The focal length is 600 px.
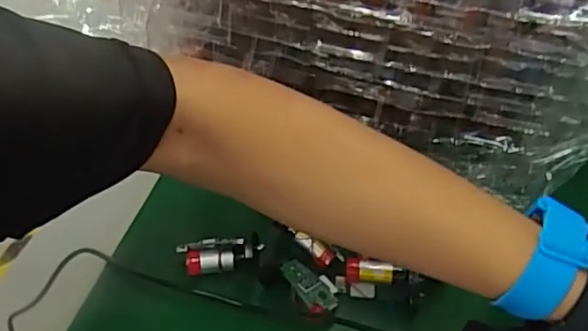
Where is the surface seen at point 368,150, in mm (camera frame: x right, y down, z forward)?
(34, -7, 272)

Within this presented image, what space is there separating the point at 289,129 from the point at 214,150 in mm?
37

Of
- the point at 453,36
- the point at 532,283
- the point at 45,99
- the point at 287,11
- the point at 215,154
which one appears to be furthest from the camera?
the point at 287,11

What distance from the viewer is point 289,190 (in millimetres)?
281

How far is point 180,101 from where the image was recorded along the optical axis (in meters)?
0.274

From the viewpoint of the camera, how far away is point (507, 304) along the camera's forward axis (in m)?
0.269

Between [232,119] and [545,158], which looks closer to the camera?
[232,119]

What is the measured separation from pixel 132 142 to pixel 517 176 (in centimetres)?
27.9

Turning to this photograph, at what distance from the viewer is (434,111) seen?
1.324ft

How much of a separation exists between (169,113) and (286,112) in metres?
0.055

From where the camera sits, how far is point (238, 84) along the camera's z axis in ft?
0.971

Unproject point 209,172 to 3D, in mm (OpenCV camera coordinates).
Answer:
(-41, 4, 293)

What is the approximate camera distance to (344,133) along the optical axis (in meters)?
0.277

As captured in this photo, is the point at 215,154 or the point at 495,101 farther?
the point at 495,101

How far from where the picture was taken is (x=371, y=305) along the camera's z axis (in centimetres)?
37.4

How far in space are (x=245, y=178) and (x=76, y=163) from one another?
78mm

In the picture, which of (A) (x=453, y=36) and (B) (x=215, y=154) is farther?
(A) (x=453, y=36)

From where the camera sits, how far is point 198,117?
27.8 cm

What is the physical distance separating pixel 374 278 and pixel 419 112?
0.118 m

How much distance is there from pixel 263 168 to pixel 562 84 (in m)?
0.189

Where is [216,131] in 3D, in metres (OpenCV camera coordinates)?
(-0.036, -0.016, 0.280)

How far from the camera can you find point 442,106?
0.398 metres

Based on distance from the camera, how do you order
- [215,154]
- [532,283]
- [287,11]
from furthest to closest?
[287,11] → [215,154] → [532,283]
